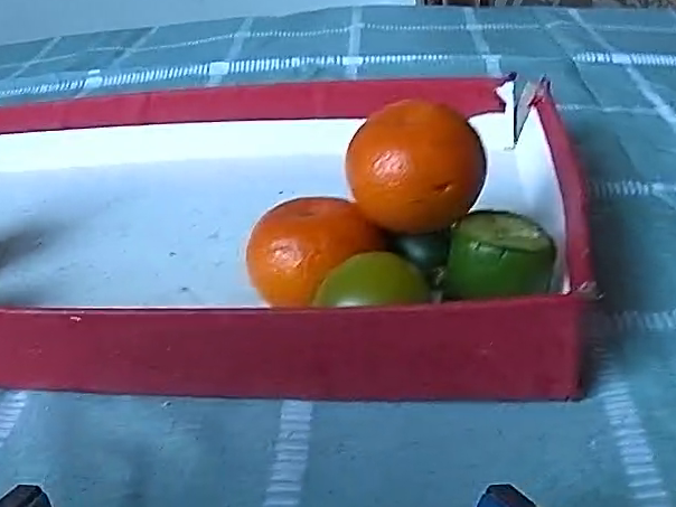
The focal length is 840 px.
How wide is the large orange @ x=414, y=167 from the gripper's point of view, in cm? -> Somewhere near 4 cm.
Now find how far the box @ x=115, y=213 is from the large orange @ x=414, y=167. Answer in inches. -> I'd say 6 in.
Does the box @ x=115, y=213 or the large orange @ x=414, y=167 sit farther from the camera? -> The box is further.
